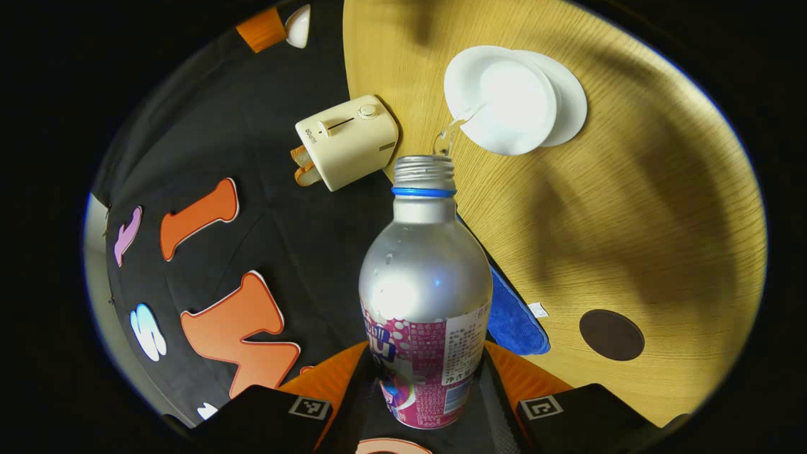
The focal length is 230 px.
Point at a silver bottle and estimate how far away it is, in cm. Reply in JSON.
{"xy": [427, 275], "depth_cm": 8.1}
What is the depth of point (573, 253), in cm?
17.7
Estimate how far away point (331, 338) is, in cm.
40.6
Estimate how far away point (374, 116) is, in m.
0.305
